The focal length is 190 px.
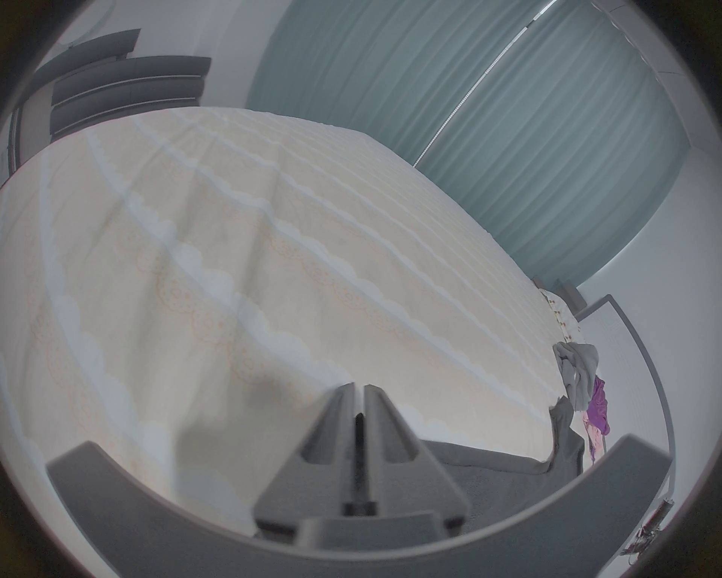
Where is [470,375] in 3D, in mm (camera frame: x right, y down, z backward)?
(110, 85, -167)

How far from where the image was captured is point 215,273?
0.098 meters

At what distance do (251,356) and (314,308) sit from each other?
5.0cm

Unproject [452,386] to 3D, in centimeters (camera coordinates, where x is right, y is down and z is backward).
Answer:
(7.9, 8.3, -14.7)

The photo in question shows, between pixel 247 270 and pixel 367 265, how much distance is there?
0.104 m

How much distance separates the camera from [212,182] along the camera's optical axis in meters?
0.139

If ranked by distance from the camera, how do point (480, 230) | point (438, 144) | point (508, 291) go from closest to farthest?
point (508, 291) < point (480, 230) < point (438, 144)

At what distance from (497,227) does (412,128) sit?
0.878m

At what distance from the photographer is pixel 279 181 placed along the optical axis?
0.190 metres

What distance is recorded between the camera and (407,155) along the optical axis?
3.609 feet

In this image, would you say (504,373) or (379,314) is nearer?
(379,314)

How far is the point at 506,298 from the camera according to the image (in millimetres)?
378

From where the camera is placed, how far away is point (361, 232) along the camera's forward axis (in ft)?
0.686

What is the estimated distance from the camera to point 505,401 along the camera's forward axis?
0.566 feet

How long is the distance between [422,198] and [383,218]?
0.956ft

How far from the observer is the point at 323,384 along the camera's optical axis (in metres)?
0.100

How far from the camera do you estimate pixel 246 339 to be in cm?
9.1

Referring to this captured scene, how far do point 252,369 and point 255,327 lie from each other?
23 millimetres

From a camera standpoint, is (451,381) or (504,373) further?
(504,373)

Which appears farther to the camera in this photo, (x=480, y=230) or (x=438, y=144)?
(x=438, y=144)

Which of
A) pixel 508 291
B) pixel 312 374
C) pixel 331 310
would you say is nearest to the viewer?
pixel 312 374

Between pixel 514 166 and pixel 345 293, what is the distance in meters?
1.480

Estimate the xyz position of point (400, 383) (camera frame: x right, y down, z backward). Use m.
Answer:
(0.028, 0.065, -0.126)
